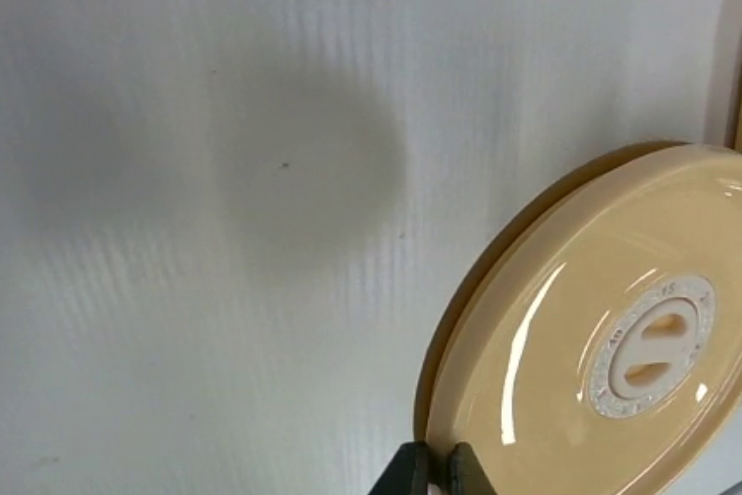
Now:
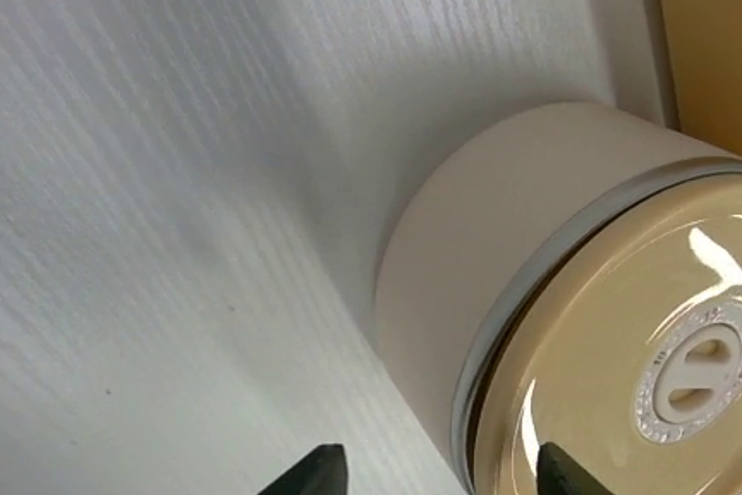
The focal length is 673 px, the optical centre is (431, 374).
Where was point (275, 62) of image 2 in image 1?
[575, 56]
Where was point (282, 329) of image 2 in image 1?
hidden
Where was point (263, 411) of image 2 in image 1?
hidden
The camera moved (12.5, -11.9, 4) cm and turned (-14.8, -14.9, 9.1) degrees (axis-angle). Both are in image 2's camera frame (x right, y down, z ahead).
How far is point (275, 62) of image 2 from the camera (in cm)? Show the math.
Match in image 1: (575, 56)
Lens distortion: small
Corrected for the turn = (575, 56) rotated by (14.8, 14.9, -9.1) degrees = (737, -284)
Disparity in x = 737 − 275 = 462 px
Pixels from centre = 737 − 431 = 306 px
Depth = (focal length × move right − pixels from centre × move ahead) ÷ disparity = (673 × 12.5 − 306 × 4) ÷ 462 = (8412.5 − 1224) ÷ 462 = 7188.5 ÷ 462 = 15.6 cm
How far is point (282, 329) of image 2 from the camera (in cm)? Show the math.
Match in image 1: hidden, so can't triangulate
Depth ≈ 19.5 cm
